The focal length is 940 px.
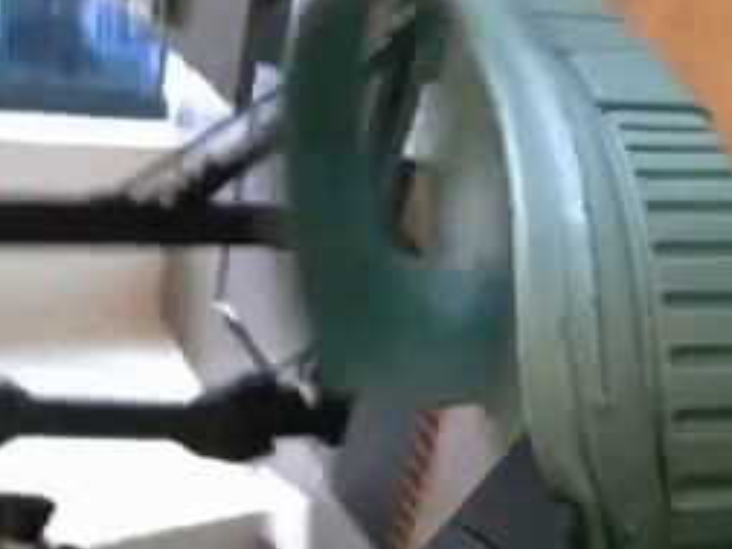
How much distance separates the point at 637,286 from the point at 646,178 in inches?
0.45

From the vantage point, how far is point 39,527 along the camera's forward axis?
816 millimetres

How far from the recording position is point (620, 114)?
0.09 metres

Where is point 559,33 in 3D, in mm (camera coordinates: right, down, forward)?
(21, -27, 102)

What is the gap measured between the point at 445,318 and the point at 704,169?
9.5 centimetres

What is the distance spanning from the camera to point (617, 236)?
8.3 cm

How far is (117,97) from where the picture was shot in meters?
3.80

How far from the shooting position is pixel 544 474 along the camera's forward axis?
0.08 metres

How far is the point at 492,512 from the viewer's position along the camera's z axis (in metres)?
0.08

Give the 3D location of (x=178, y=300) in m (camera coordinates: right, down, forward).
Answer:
(-0.701, 0.103, 3.918)

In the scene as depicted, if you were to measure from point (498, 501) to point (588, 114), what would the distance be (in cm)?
3.9

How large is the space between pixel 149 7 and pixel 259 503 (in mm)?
2173

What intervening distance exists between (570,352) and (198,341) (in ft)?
12.32

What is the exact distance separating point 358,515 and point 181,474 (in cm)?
82.7

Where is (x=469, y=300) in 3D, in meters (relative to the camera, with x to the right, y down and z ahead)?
(0.019, 0.005, 0.172)

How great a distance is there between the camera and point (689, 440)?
7.7cm

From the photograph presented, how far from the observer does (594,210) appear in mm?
85

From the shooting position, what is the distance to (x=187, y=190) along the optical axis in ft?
2.85
